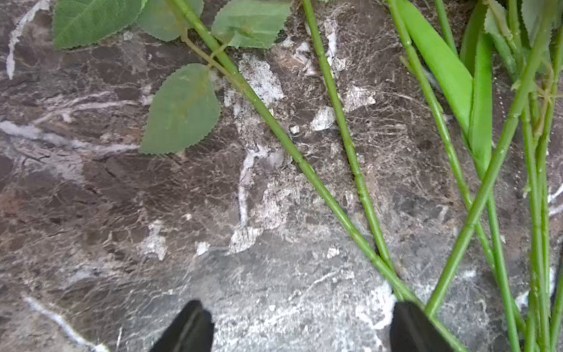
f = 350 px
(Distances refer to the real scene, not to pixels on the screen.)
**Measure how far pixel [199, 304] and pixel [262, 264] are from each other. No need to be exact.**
108 millimetres

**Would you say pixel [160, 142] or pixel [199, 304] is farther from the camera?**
pixel [160, 142]

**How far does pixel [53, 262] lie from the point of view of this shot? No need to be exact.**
186 millimetres

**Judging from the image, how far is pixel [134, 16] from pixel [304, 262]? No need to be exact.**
155 millimetres

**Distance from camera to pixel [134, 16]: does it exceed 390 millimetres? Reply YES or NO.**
NO

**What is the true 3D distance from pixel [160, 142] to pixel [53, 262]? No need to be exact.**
73 millimetres

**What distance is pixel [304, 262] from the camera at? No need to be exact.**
208 millimetres

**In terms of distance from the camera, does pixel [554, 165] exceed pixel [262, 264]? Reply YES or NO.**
YES

